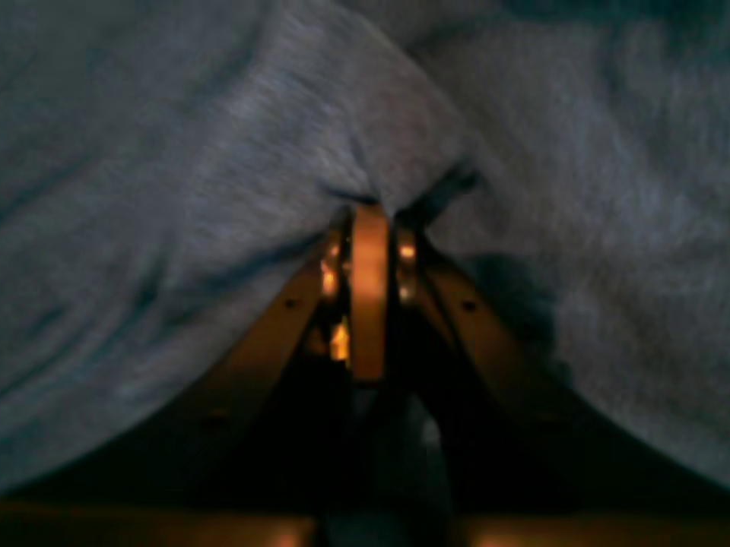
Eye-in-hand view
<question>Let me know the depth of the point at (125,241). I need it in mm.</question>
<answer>In camera coordinates, the point at (125,241) has a depth of 161 mm.</answer>
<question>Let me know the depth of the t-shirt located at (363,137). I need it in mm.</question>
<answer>In camera coordinates, the t-shirt located at (363,137) has a depth of 113 mm.</answer>
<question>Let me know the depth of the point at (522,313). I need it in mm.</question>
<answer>In camera coordinates, the point at (522,313) has a depth of 117 mm.</answer>
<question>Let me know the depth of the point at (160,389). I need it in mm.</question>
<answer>In camera coordinates, the point at (160,389) has a depth of 165 mm.</answer>
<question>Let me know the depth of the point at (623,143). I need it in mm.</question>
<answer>In camera coordinates, the point at (623,143) has a depth of 110 mm.</answer>
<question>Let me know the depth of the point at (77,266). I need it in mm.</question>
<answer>In camera coordinates, the point at (77,266) has a depth of 169 mm.</answer>
